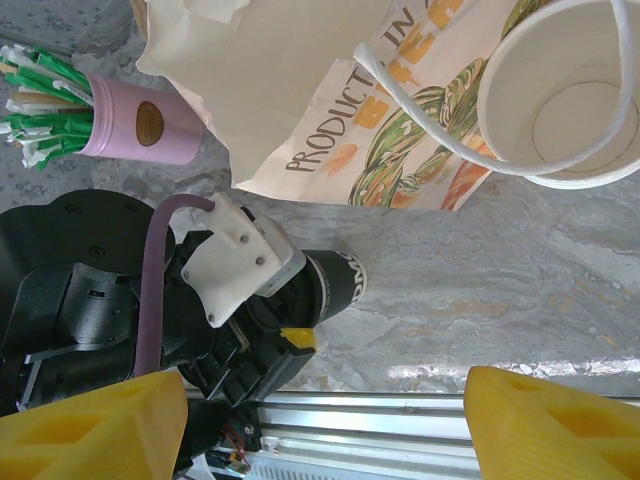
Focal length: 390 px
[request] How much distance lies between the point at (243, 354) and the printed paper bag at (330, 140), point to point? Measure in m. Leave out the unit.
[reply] 0.176
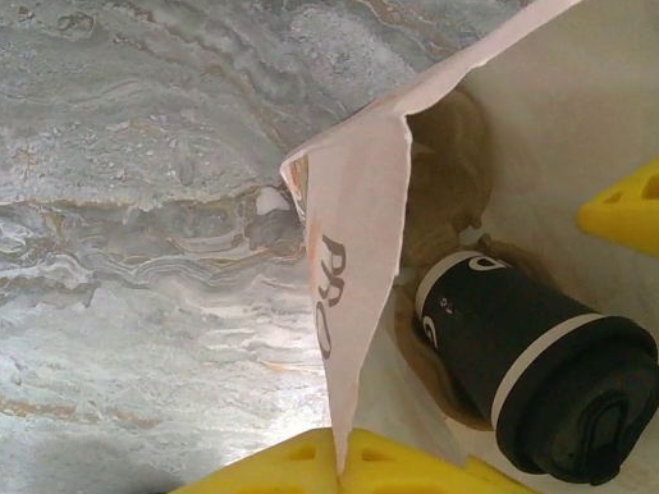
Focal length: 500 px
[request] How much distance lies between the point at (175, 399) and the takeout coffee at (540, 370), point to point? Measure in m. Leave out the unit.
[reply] 0.247
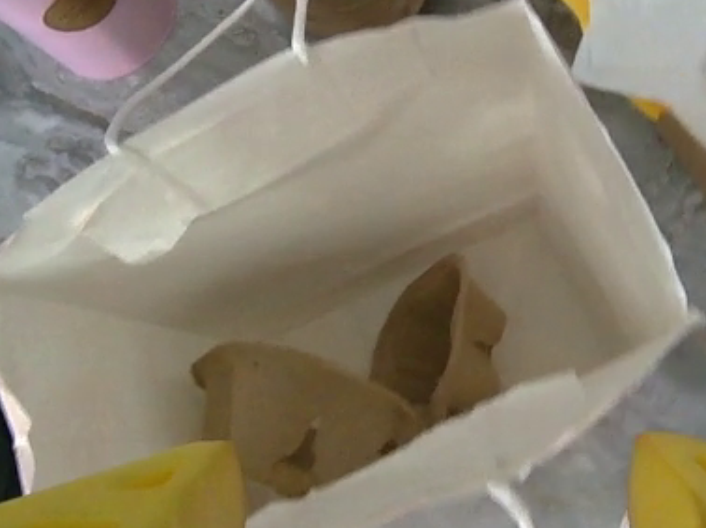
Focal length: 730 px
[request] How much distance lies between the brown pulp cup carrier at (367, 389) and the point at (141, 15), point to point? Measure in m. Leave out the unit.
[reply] 0.340
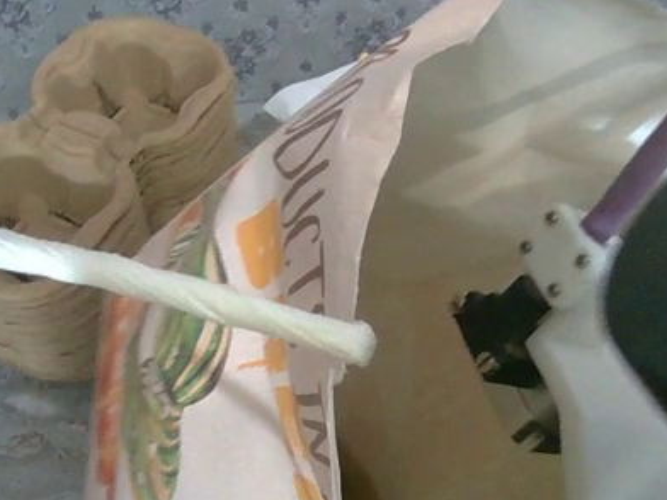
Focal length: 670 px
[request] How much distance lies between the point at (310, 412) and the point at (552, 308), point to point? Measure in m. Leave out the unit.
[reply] 0.081
